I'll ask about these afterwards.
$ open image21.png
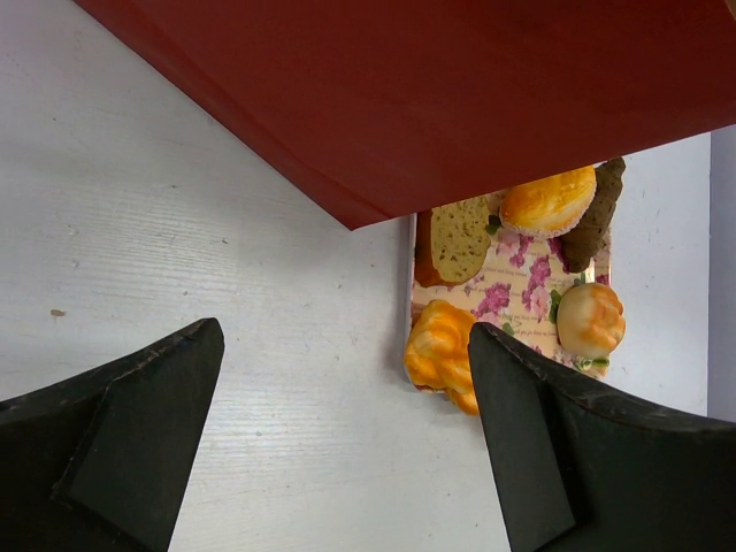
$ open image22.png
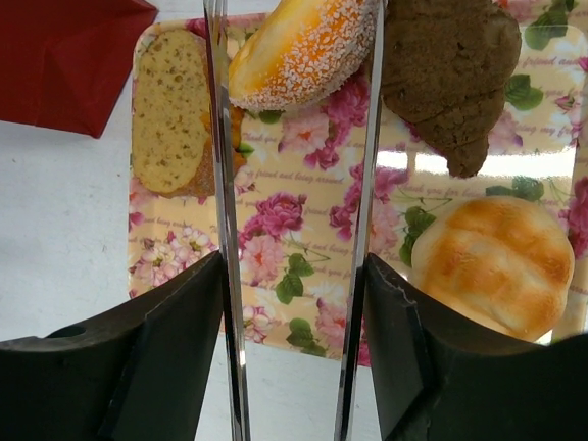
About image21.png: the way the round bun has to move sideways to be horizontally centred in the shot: left.
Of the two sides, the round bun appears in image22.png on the right.
